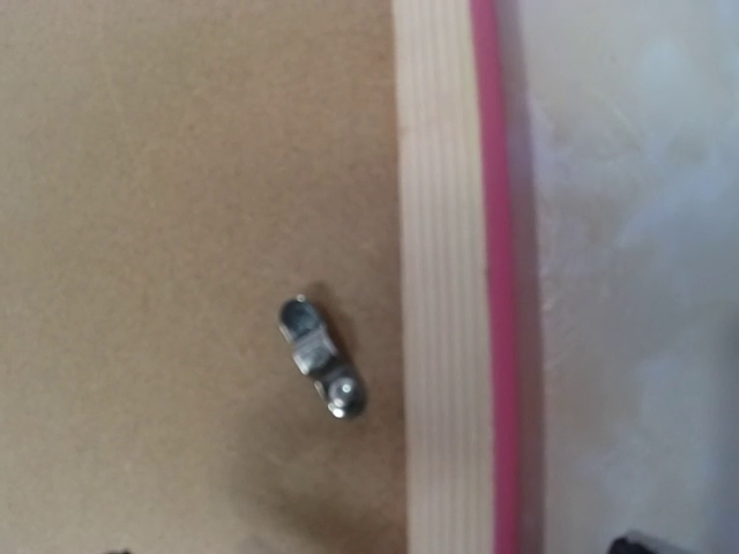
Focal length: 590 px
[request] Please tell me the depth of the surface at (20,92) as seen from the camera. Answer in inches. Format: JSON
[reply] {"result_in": 6.0}
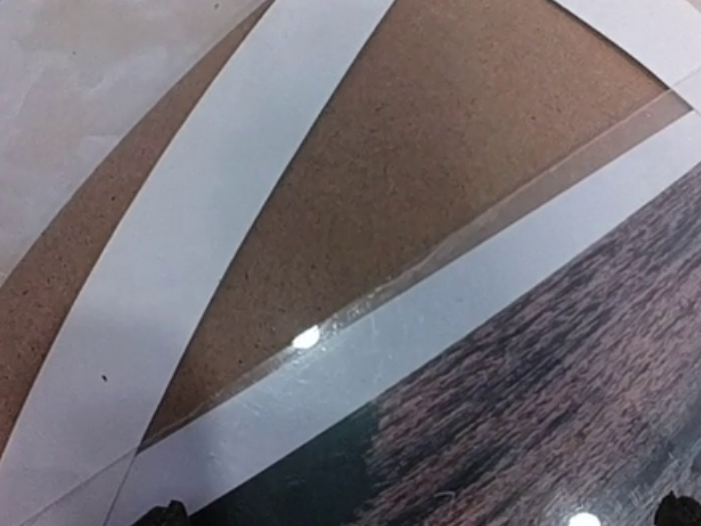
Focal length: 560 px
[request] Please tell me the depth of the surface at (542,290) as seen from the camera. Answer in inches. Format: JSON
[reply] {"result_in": 5.1}
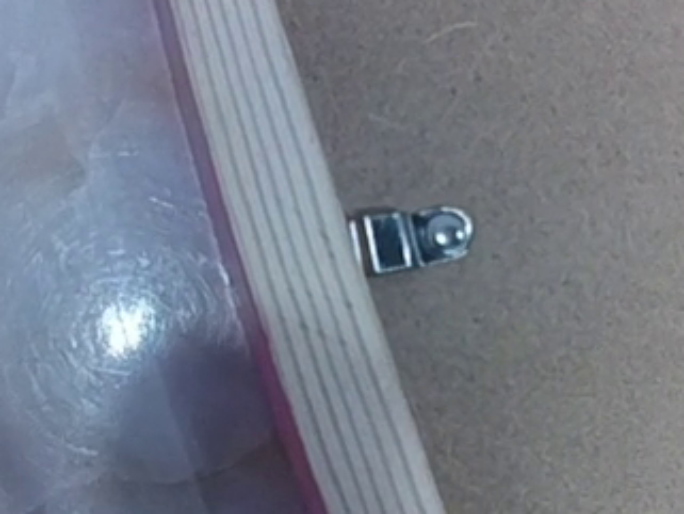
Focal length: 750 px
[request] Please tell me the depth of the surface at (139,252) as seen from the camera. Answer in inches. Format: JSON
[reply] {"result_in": 4.2}
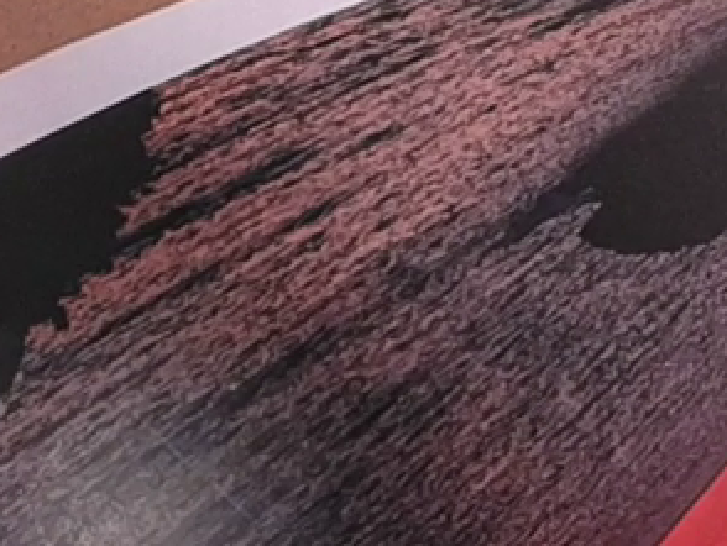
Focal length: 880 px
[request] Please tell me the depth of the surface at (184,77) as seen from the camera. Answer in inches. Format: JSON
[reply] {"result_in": 6.7}
